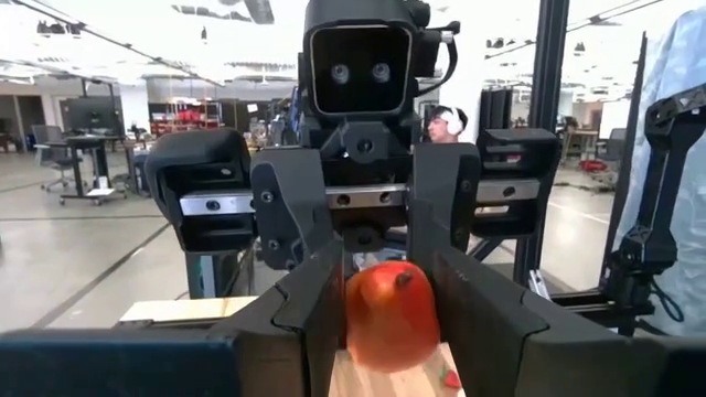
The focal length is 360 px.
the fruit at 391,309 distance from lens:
9 cm
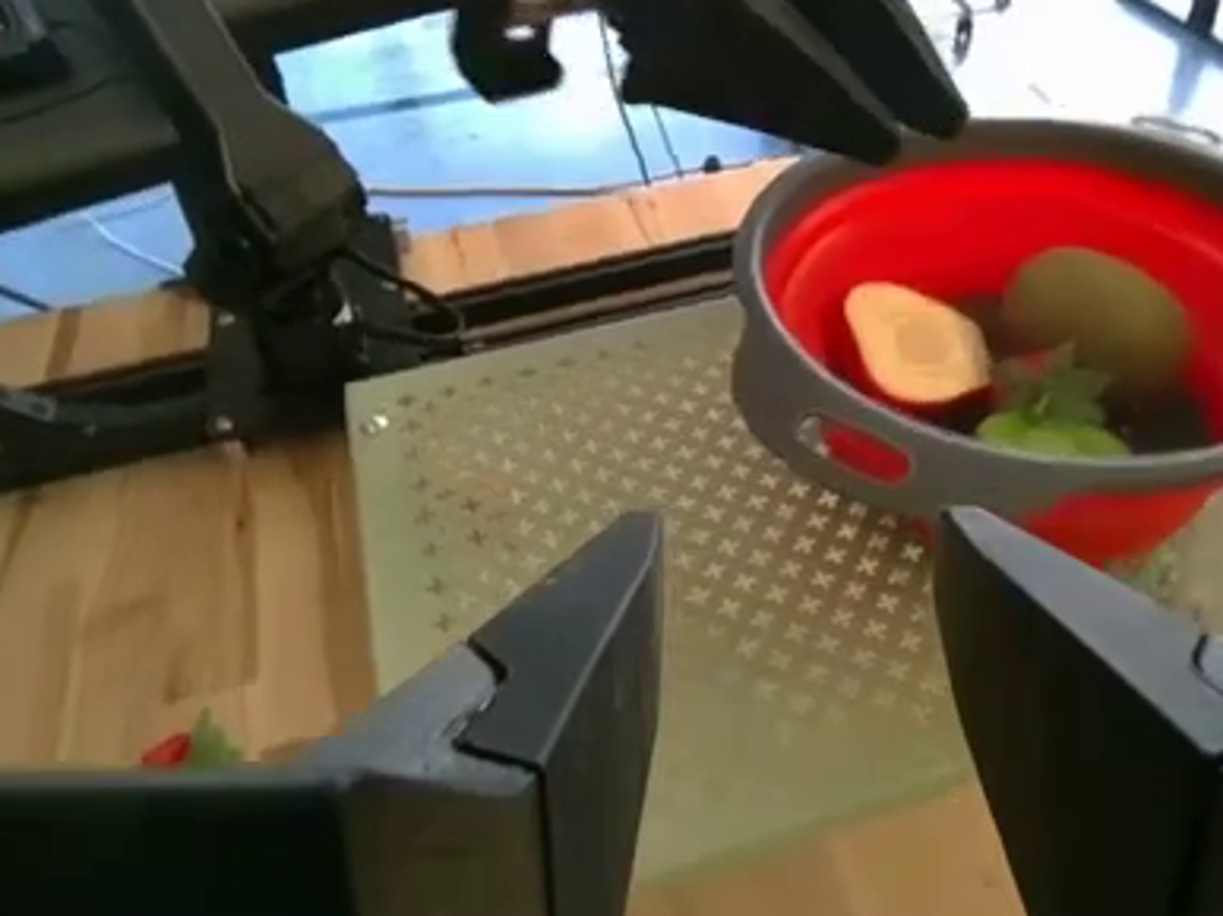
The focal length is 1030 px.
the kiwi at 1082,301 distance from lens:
36 cm
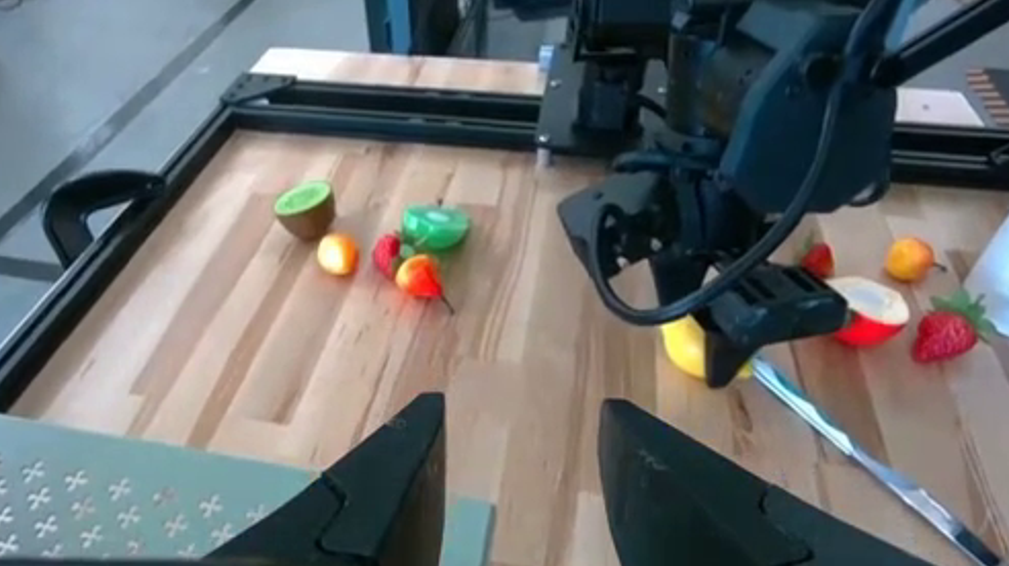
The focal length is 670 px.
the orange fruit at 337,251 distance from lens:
50 cm
